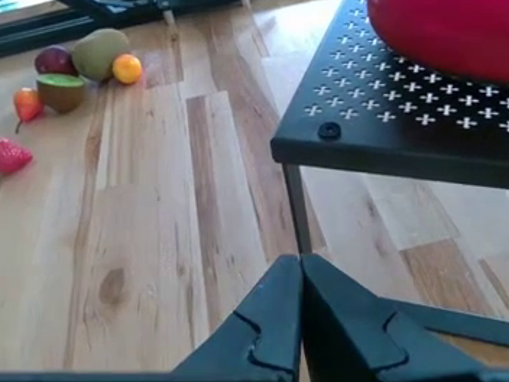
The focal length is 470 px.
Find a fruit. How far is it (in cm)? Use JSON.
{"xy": [101, 45], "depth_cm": 52.5}
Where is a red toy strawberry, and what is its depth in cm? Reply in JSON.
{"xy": [9, 155], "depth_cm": 43.7}
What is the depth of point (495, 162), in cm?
17.1
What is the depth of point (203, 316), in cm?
30.0
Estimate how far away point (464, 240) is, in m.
0.31
